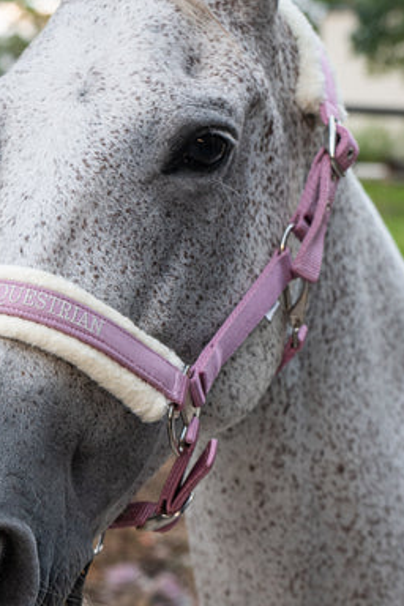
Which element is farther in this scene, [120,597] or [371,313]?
[120,597]

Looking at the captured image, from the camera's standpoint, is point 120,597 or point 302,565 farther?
point 120,597

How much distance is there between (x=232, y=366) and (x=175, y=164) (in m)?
0.31

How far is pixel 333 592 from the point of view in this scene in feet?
6.04

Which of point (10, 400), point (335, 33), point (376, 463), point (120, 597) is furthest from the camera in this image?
point (335, 33)

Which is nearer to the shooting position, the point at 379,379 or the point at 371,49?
the point at 379,379

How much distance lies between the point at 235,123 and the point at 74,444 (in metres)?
0.53

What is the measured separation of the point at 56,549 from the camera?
1.35m

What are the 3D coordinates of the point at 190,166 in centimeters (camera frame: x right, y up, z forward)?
(-2, 20, 156)

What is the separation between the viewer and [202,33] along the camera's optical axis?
166 cm

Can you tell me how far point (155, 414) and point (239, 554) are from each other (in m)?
0.49

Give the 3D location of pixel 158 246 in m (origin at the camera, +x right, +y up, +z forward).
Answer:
(-0.06, 0.08, 1.52)

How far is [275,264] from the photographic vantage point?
5.54 feet

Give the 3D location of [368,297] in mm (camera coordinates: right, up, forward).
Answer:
(292, 10, 1916)

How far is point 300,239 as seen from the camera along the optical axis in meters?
1.75

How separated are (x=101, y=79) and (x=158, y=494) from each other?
627mm

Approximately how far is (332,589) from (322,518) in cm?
12

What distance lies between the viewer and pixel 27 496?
1.30m

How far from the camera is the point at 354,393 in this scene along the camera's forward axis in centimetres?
186

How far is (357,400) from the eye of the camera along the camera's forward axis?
1.86 m

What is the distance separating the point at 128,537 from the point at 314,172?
3.68m

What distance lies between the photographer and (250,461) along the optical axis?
181 cm

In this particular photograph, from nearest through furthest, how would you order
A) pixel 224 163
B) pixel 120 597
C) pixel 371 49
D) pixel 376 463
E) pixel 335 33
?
pixel 224 163 → pixel 376 463 → pixel 120 597 → pixel 371 49 → pixel 335 33
